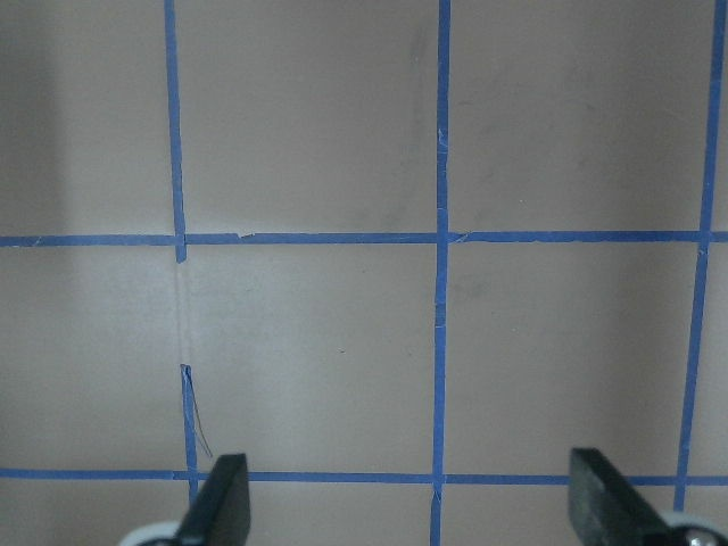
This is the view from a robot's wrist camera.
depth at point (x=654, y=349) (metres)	0.500
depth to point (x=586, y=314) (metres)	0.498
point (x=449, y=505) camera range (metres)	0.531
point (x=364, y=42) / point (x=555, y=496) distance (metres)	0.471
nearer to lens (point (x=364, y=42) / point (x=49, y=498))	point (x=364, y=42)
